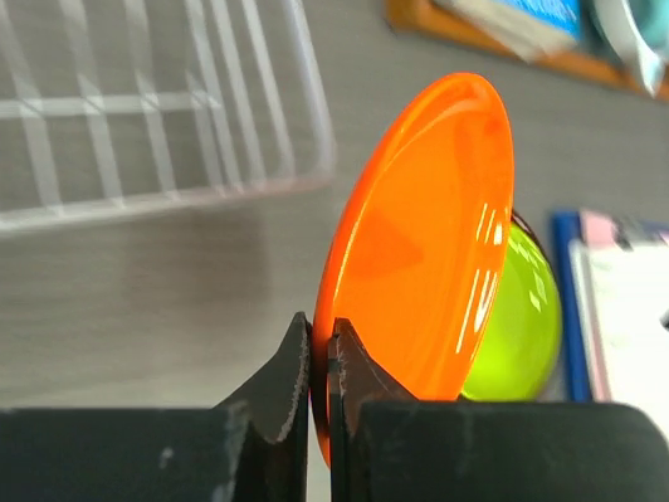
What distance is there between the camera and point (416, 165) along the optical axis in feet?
0.598

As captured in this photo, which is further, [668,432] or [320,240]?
[668,432]

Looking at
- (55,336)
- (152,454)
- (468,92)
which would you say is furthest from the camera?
(55,336)

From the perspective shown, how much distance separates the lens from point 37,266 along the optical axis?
269 millimetres

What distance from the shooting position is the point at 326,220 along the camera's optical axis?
36.6 centimetres

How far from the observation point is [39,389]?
0.261m

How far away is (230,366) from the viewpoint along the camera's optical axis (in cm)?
31.4

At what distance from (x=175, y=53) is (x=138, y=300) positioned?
0.163m

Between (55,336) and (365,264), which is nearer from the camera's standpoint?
(365,264)

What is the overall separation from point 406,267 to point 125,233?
18.2 cm

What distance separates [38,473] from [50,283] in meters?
0.277

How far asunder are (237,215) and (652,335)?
0.466 meters

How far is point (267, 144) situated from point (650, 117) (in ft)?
1.781

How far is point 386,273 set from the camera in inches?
7.50

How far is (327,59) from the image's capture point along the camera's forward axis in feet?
1.271

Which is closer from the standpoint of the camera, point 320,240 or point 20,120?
point 20,120

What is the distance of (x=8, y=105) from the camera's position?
0.272 metres

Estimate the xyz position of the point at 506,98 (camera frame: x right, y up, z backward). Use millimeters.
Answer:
(170, 150, -490)

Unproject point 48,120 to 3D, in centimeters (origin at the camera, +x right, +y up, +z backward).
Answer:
(-16.3, 7.5, -28.1)

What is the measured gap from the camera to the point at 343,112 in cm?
38.8

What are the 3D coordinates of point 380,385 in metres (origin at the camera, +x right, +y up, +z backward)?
(0.008, -0.024, -0.088)

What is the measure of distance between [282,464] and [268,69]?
350 mm

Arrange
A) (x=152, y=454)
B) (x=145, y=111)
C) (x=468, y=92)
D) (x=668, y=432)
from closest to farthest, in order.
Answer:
1. (x=152, y=454)
2. (x=468, y=92)
3. (x=145, y=111)
4. (x=668, y=432)
